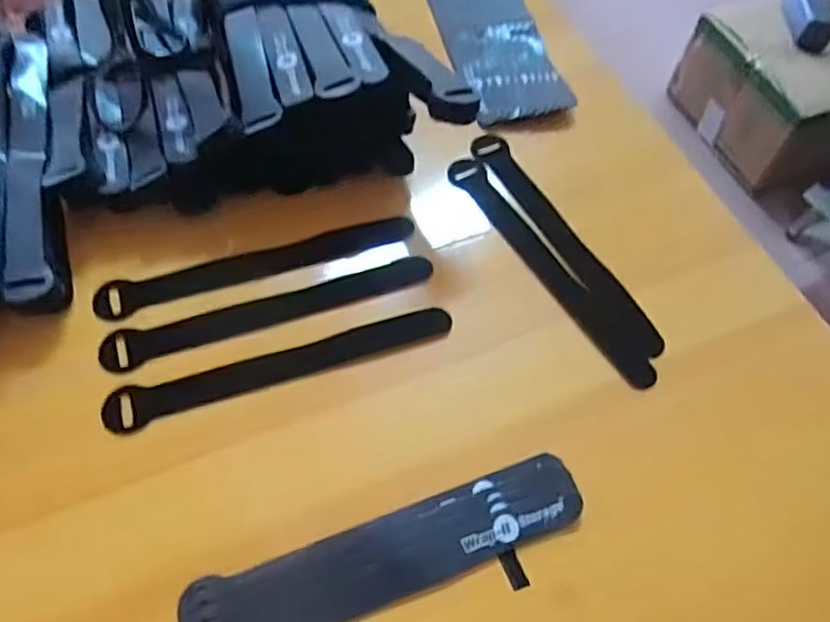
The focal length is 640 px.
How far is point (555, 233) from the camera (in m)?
0.425
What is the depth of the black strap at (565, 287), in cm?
41.7
